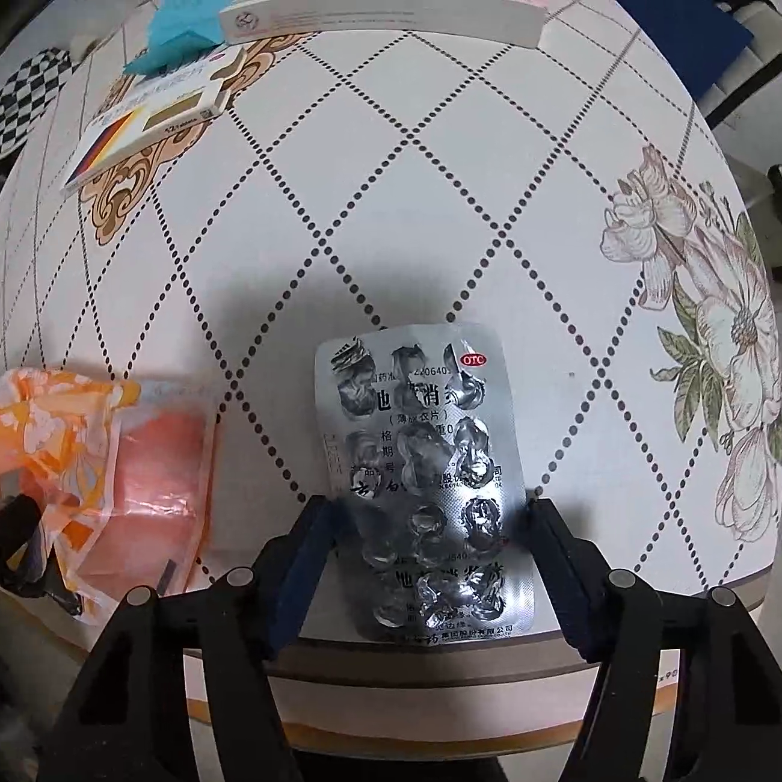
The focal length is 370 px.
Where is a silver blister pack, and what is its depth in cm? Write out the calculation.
Location: (414, 405)
Endpoints: (340, 498), (521, 472)
Size in pixels = sqrt((521 - 340)^2 + (498 - 472)^2) = 183 px
Physical size: about 5.7 cm
Depth = focal length * physical size / size in pixels = 370 * 5.7 / 183 = 11.5 cm
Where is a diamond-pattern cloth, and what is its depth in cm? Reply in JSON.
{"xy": [391, 177], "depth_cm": 11.7}
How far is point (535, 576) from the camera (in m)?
0.12
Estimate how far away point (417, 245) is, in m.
0.12
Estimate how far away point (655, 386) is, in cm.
11.5
